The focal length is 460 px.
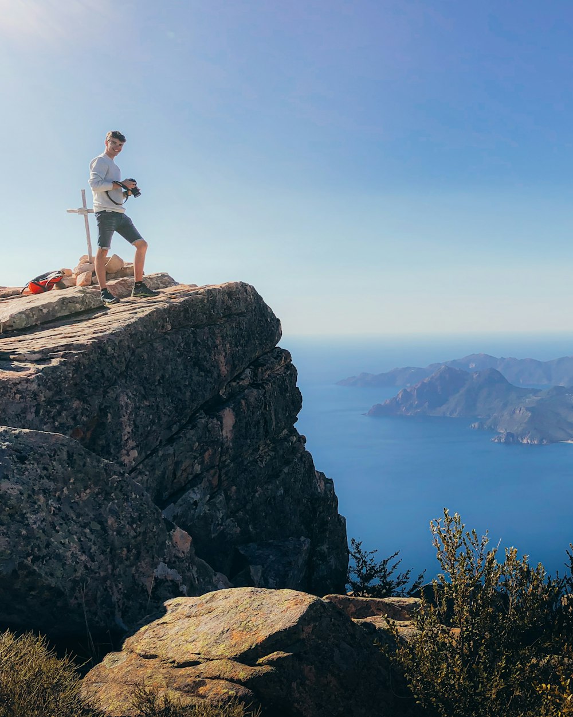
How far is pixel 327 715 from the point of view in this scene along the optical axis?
6.10 m

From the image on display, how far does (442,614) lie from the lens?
8516 mm

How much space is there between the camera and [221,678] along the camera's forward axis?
5.98 metres

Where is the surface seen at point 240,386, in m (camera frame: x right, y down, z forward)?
(-1.77, 1.08, 17.97)

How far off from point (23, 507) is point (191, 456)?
764cm

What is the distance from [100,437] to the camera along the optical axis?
476 inches

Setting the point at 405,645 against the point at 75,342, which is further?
the point at 75,342

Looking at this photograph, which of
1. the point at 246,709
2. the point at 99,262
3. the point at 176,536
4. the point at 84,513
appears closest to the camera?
the point at 246,709

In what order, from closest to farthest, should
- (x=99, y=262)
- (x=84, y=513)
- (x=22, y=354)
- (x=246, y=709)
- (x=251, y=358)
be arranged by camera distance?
(x=246, y=709), (x=84, y=513), (x=22, y=354), (x=99, y=262), (x=251, y=358)

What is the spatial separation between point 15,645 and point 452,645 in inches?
250

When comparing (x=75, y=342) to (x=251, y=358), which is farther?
(x=251, y=358)

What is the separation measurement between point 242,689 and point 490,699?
133 inches

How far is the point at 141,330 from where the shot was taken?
14016mm

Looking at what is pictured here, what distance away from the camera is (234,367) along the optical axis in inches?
697

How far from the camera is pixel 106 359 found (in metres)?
12.6

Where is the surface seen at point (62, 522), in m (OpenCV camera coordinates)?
(-3.69, 2.70, 7.62)

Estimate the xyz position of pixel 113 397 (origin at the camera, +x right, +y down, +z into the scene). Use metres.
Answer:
(-4.66, 1.06, 12.48)

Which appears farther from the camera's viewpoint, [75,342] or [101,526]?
[75,342]

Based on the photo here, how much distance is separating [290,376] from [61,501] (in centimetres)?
1389

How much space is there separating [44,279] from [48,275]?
0.42 metres

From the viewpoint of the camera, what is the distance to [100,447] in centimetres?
1206

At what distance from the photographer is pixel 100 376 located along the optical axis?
12.4m

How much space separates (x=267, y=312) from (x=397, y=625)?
46.4 feet
